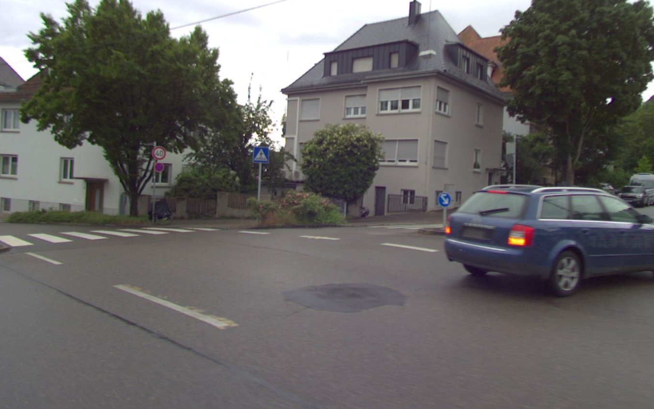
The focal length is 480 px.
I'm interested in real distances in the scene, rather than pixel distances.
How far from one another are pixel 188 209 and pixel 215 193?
183cm

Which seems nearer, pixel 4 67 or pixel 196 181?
pixel 196 181

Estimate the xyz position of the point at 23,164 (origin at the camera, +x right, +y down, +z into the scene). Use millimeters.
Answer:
(-19773, -2570, 31557)

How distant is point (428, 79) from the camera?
88.4 feet

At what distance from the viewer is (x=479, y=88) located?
3054 centimetres

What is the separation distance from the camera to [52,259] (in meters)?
9.97

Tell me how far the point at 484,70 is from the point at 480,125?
399cm

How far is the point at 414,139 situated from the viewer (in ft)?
91.0

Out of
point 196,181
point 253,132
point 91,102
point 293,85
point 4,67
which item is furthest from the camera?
point 4,67

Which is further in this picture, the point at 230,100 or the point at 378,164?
the point at 378,164

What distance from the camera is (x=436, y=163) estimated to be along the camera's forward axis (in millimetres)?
27807

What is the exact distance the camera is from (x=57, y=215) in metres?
25.2

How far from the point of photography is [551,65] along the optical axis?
25.9 meters

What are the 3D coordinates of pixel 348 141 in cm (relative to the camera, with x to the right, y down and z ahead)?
(108, -308, 2412)

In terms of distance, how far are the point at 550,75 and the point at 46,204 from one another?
31053 millimetres

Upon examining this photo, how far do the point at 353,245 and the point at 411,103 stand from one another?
23656mm

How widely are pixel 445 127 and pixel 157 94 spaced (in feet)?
52.9

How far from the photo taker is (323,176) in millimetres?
24577

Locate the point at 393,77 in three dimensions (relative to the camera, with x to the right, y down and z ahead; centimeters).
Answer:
(388, -725, 2795)

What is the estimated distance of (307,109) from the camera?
3439 cm

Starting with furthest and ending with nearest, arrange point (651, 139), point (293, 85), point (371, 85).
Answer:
point (651, 139), point (293, 85), point (371, 85)

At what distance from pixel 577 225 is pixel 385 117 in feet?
75.6

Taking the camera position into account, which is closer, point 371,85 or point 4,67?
point 371,85
